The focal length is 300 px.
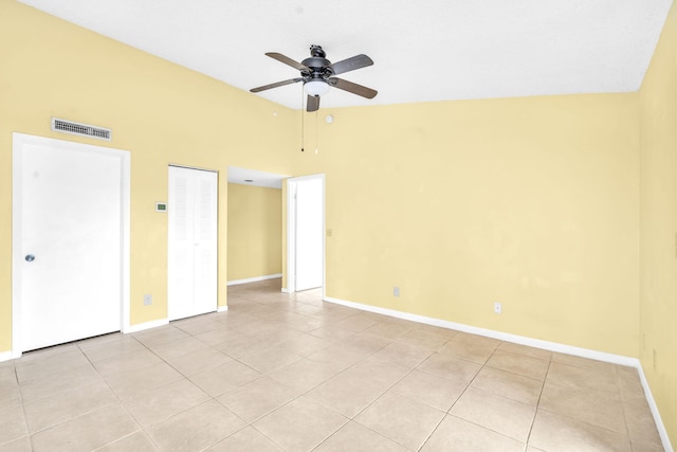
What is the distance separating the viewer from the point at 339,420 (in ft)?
6.88

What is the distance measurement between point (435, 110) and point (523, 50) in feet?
5.00

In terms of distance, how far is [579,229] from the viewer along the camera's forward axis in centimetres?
315

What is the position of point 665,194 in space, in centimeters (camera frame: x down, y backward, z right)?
(-21, -201, 217)

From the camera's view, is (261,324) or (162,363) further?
(261,324)

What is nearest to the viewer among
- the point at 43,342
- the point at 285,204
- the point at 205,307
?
the point at 43,342

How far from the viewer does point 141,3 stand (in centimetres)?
279

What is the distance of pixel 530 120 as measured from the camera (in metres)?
3.39

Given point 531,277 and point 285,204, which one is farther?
point 285,204

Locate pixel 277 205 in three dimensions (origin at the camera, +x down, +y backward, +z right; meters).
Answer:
(-0.50, -7.54, -1.51)

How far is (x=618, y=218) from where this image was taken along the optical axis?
299 centimetres

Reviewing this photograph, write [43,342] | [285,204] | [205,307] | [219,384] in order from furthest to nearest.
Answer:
[285,204], [205,307], [43,342], [219,384]

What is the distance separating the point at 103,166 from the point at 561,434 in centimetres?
492

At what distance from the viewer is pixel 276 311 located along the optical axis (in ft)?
15.4

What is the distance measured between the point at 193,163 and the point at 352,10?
9.62ft

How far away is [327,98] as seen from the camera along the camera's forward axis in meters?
4.73

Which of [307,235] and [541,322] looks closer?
[541,322]

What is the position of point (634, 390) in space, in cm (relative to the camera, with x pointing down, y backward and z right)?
(137, -253, 246)

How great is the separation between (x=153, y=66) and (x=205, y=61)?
0.65 meters

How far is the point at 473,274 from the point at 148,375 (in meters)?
3.62

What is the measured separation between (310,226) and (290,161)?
4.46 feet

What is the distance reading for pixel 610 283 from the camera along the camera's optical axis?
119 inches

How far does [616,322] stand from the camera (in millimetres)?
3020
